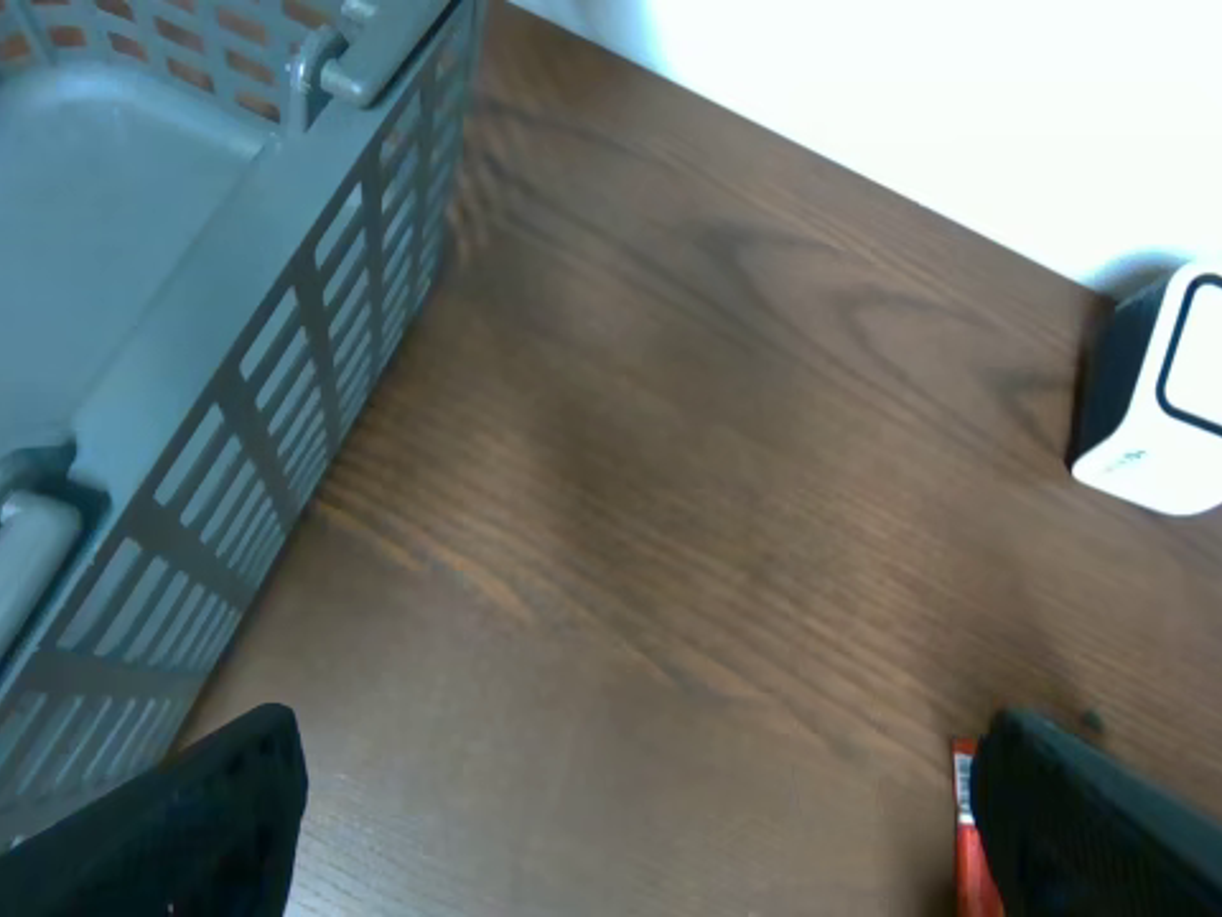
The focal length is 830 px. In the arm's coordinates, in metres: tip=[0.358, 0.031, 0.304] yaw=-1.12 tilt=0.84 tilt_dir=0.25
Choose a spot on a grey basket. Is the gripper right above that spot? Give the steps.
Grey basket: pixel (131, 230)
Where the gripper would land: (474, 762)
Offset right in the image ≈ -0.192 m
Offset up in the image ≈ 0.250 m
Image right, in the arm's axes = (cos(yaw), sin(yaw)) = (cos(-1.12), sin(-1.12)) = (0.436, -0.900)
Image up, in the arm's axes = (-sin(yaw), cos(yaw)) = (0.900, 0.436)
Move = offset right · image right + offset up · image up = -0.192 · (0.436, -0.900) + 0.250 · (0.900, 0.436) = (0.141, 0.282) m
Goal = tip + move = (0.358, 0.031) + (0.141, 0.282) = (0.499, 0.313) m
Distance to move = √(0.141² + 0.282²) = 0.315 m
Lined up (within 0.02 m)? 0.315 ≥ 0.02, so no
